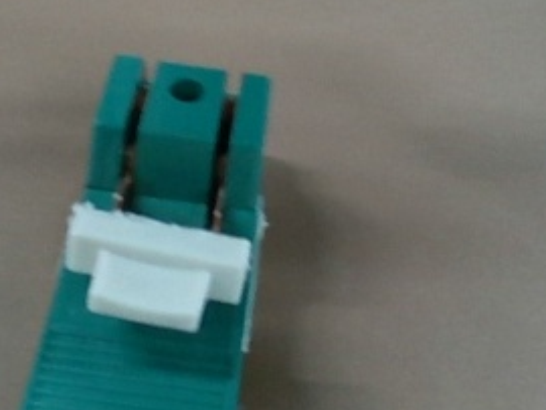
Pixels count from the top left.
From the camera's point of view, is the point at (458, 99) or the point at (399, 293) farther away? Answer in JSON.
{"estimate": "point at (458, 99)"}

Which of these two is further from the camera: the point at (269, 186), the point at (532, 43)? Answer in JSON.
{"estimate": "point at (532, 43)"}

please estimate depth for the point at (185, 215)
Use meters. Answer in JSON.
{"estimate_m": 0.18}

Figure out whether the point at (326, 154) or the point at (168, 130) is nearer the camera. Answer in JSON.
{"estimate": "point at (168, 130)"}

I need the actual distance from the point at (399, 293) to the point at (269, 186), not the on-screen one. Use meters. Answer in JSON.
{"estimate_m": 0.05}

